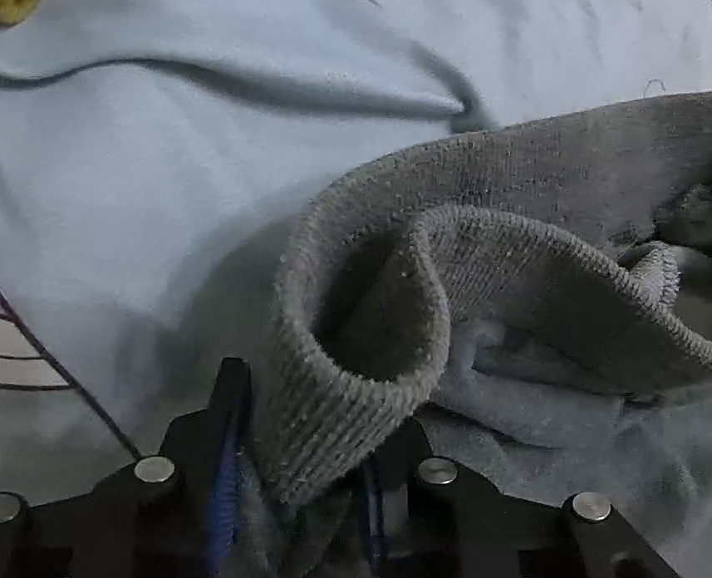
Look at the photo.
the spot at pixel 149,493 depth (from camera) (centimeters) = 6.9
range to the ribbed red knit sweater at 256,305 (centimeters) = no ribbed red knit sweater in view
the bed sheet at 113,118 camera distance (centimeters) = 11.8
